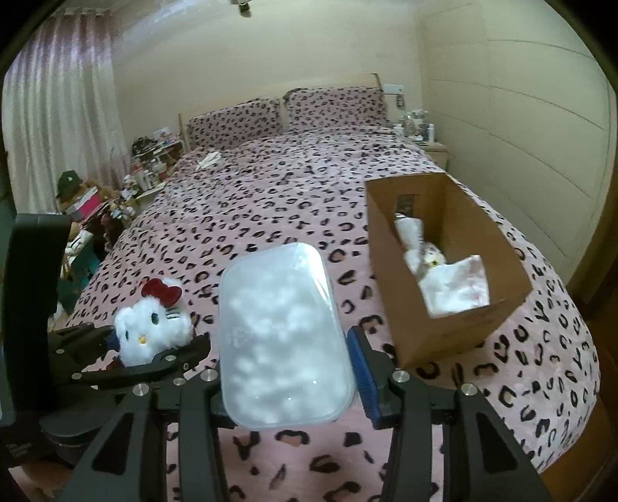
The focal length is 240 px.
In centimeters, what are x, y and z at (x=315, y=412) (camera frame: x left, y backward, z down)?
(-0.4, -6.8, 4.8)

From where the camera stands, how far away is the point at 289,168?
933 millimetres

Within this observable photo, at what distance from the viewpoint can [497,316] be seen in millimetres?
203

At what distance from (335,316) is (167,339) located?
11.0 centimetres

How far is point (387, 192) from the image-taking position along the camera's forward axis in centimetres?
33.8

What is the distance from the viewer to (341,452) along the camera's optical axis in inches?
8.75

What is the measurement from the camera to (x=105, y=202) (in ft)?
3.75

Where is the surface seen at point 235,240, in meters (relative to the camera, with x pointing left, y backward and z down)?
(0.173, -0.580, -0.065)

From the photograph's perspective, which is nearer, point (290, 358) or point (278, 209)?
point (290, 358)

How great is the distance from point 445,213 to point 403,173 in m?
0.49

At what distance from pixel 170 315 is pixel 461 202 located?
0.38 m

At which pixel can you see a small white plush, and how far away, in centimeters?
(429, 259), 37.0 centimeters

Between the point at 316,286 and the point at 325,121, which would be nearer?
the point at 316,286

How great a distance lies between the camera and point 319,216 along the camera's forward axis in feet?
1.95

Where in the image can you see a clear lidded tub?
(282, 340)

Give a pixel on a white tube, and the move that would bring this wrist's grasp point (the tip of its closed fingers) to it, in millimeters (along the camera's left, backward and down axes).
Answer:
[410, 228], offset (-155, -192, -92)

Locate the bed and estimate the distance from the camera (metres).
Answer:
(270,201), 0.704 metres

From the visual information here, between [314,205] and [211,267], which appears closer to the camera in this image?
[211,267]

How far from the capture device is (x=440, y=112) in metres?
1.31

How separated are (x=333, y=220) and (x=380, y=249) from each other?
259 millimetres

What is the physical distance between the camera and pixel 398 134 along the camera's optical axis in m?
1.28

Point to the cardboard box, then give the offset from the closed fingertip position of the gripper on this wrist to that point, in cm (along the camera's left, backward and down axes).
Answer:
(464, 336), offset (-19.4, -10.3, 4.9)
